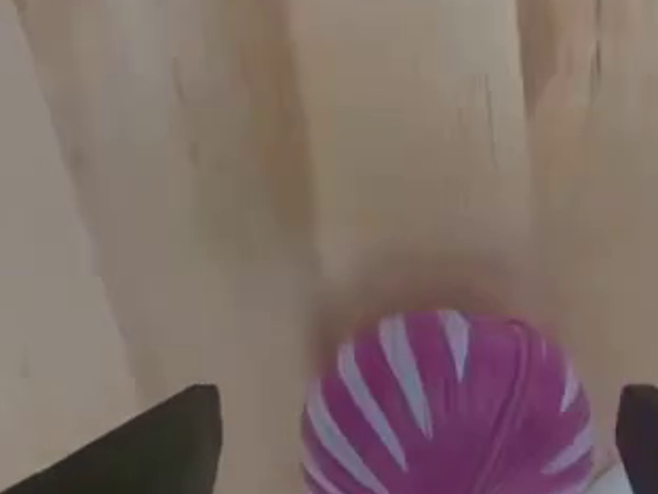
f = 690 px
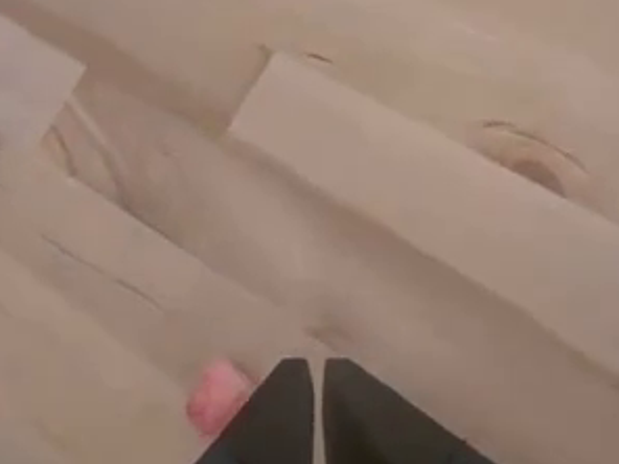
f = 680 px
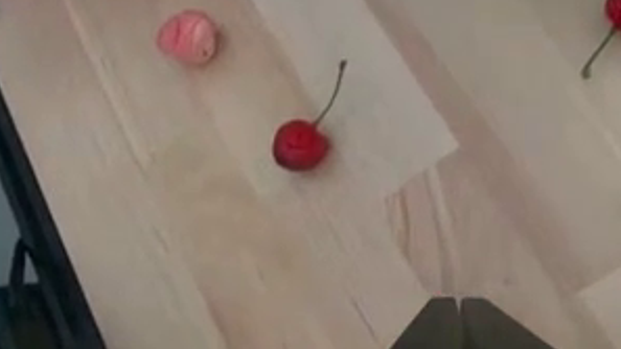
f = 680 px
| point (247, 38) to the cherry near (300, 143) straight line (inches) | 2.9 |
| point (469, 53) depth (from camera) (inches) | 11.8 |
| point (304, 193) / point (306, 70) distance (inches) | 2.4 |
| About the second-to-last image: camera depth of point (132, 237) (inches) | 11.4 |
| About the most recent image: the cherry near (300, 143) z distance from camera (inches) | 12.0 |
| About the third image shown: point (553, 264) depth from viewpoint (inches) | 10.4 |
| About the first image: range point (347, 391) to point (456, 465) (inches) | 0.9 |
